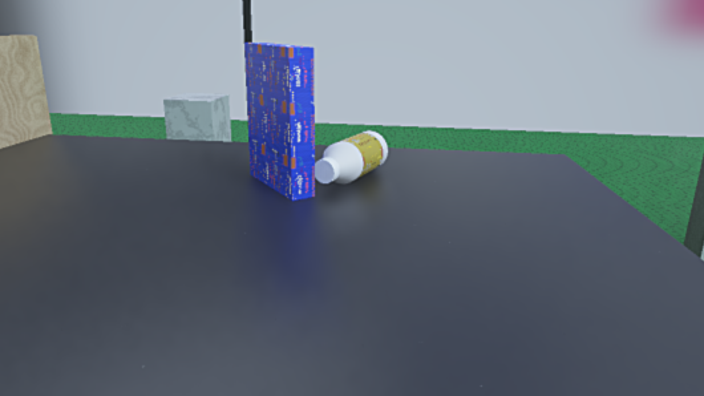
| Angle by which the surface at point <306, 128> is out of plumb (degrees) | 0° |
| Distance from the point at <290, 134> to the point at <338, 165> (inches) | 3.1 in |
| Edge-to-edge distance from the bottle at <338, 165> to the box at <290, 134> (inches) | 0.4 in |
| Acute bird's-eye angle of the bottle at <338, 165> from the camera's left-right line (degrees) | 63° |
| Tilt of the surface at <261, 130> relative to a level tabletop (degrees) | 90° |
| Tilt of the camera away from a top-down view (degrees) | 71° |
